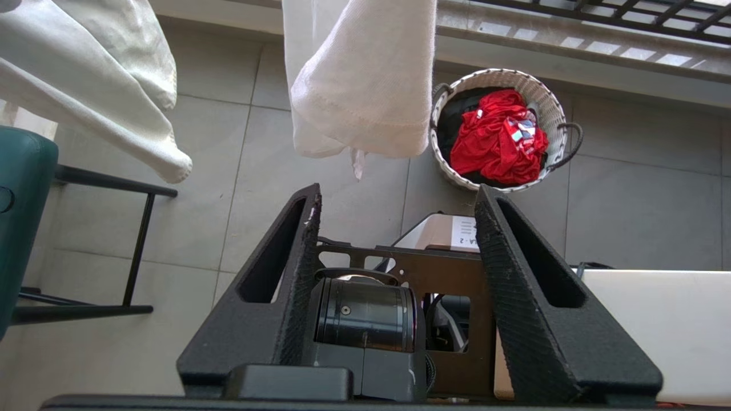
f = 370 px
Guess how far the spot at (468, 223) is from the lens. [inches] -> The camera is 40.7 in from the spot at (468, 223).
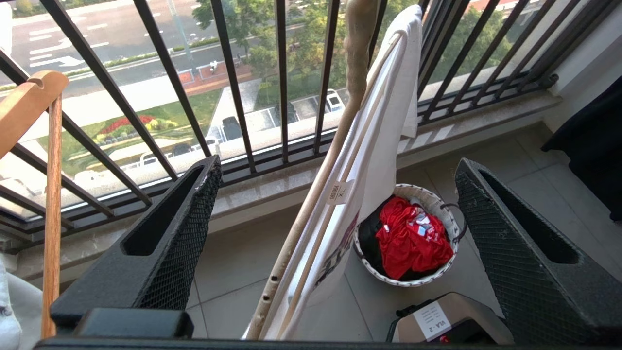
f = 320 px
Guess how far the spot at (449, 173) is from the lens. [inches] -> The camera is 60.8 in from the spot at (449, 173).
